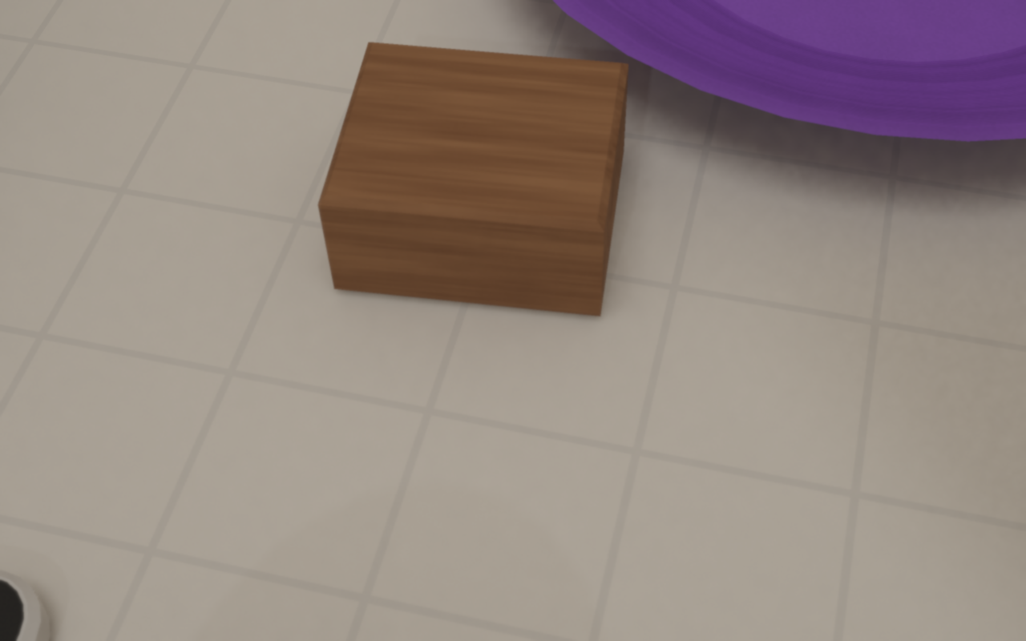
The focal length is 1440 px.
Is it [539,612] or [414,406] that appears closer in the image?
[539,612]

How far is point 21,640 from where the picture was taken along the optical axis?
0.695ft

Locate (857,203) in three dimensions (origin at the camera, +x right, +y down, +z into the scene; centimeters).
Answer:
(6.5, -2.2, 27.1)

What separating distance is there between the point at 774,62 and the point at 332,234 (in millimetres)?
95

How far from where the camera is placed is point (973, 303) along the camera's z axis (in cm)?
25.6

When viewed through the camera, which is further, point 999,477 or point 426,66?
point 426,66

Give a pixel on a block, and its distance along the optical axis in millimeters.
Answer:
(477, 178), 243 millimeters

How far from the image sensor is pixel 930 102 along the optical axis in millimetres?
266

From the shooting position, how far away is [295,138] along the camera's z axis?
0.936 feet

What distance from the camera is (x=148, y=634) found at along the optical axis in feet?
0.724

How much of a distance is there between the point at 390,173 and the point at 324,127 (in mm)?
48

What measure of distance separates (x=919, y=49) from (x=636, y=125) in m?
0.060

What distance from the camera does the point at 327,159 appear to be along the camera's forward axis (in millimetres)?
281

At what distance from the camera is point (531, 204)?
239 millimetres

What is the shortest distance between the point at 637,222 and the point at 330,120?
0.066 metres

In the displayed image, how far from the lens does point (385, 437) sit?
9.51 inches

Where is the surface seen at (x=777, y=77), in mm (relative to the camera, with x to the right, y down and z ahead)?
(50, -46, 271)

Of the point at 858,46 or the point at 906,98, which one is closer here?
the point at 906,98
